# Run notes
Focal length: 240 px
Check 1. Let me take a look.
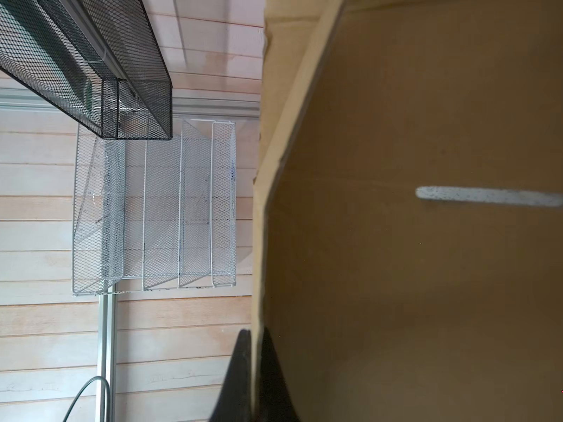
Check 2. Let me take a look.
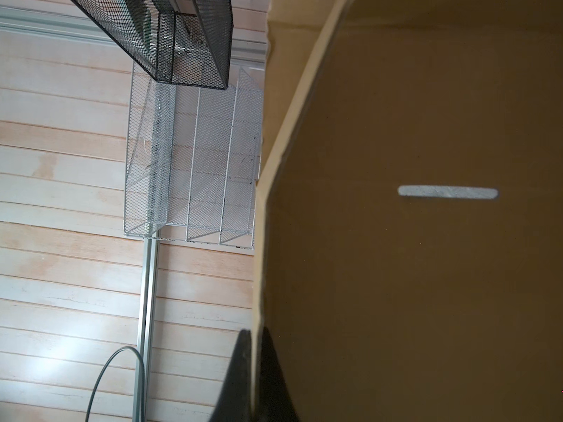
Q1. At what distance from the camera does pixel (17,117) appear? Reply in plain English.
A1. About 19.3 in from the camera.

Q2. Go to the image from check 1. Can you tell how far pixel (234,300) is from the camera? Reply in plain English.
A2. 23.8 in from the camera.

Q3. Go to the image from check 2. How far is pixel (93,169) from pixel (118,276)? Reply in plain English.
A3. Close to 10.5 in.

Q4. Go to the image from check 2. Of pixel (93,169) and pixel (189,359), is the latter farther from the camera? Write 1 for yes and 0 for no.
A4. 1

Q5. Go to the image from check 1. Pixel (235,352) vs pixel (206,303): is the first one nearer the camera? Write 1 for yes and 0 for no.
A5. 1

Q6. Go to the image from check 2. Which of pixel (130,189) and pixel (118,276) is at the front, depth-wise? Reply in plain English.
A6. Pixel (130,189), by the look of it.

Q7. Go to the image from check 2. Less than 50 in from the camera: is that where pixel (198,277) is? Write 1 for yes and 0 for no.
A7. 1

